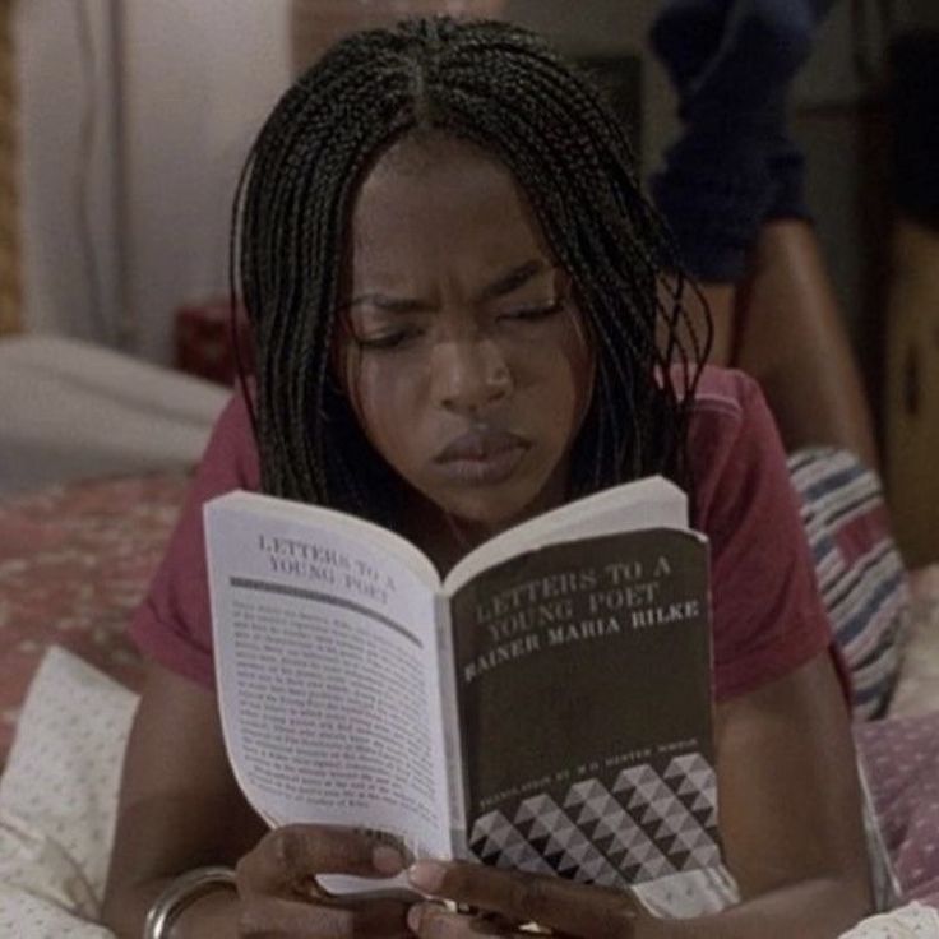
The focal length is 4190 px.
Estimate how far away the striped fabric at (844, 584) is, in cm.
249.5
